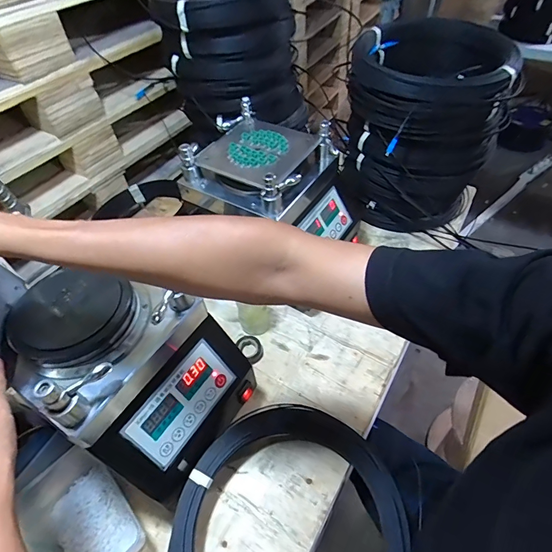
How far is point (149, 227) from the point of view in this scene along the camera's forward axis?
1.040 feet

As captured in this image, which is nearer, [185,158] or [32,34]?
[185,158]

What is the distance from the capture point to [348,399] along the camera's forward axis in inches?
25.15

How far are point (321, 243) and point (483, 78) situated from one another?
1.977 feet

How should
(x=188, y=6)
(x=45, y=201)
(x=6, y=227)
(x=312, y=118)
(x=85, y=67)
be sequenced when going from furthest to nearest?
(x=312, y=118) > (x=45, y=201) > (x=85, y=67) > (x=188, y=6) > (x=6, y=227)

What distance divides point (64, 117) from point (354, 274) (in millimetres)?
839

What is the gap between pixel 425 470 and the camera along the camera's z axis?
2.029 ft

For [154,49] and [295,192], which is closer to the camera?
[295,192]

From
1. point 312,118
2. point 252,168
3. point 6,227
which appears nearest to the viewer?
point 6,227

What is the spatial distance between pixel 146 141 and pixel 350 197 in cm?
58.2

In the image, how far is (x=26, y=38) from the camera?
72.5cm

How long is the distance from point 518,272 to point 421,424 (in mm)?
1263

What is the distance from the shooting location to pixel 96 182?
38.14 inches

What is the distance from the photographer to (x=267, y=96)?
0.929m

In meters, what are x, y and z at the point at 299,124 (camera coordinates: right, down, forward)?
(0.064, -0.416, 1.005)

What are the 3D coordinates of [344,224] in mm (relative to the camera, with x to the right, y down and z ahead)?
(138, -104, 739)

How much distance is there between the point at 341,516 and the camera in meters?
1.254

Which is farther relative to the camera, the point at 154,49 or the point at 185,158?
the point at 154,49

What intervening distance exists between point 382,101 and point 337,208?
0.215 meters

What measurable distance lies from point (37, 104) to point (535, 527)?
102.7 cm

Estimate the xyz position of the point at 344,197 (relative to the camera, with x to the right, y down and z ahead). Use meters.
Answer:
(0.172, -0.194, 0.913)

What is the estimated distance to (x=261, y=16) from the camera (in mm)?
750

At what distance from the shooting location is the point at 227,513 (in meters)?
0.539
